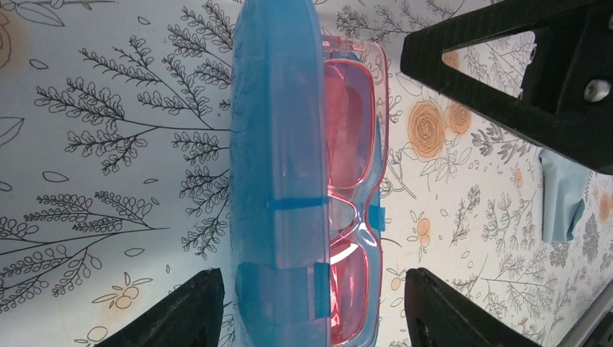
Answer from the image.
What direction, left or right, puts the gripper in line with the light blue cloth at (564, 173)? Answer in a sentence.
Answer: Pretty sure it's right.
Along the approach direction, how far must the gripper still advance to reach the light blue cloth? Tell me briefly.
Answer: About 220 millimetres along the axis.
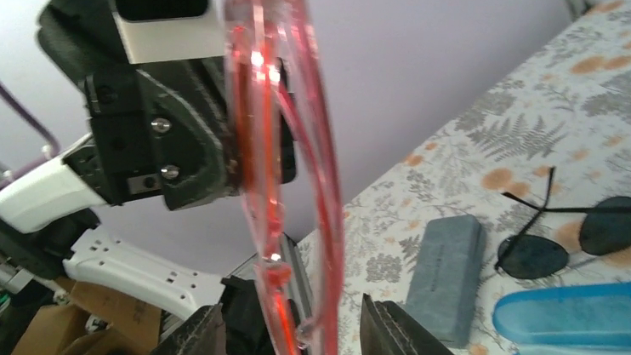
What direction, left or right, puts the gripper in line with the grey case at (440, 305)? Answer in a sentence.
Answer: Pretty sure it's right.
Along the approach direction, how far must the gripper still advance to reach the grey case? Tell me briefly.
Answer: About 238 millimetres along the axis.
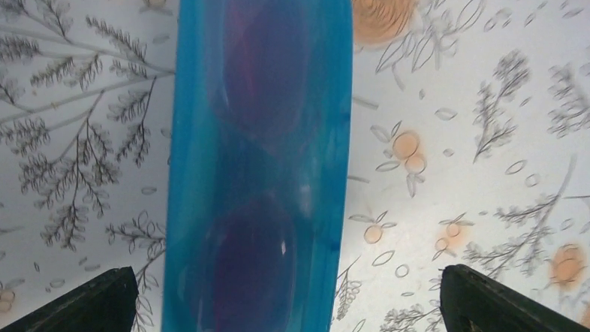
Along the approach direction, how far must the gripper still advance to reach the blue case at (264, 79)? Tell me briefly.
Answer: About 65 millimetres along the axis.
